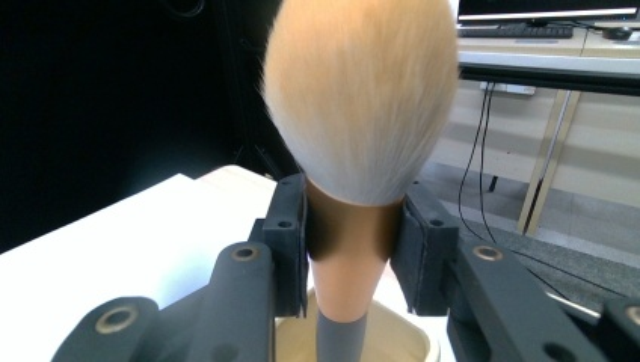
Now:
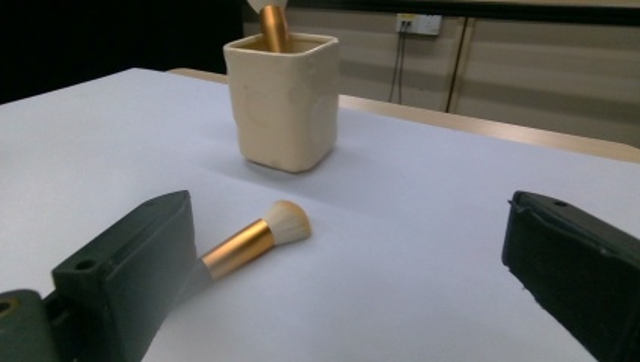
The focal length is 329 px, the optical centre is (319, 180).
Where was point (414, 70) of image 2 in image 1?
[501, 130]
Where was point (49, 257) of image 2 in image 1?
out of view
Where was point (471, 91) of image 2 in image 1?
[574, 159]
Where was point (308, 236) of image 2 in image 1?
out of view
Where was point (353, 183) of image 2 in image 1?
out of view
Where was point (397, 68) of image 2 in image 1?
[481, 128]
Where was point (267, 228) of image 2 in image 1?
out of view
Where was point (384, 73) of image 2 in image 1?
[465, 132]
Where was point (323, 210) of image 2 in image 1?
out of view
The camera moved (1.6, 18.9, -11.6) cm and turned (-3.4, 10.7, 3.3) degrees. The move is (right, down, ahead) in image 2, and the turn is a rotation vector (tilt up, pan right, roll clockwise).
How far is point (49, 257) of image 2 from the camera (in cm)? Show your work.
In image 1: out of view, so can't triangulate
Estimated depth ~ 22.4 cm
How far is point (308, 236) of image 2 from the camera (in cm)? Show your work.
In image 1: out of view, so can't triangulate
Estimated depth ~ 23.5 cm
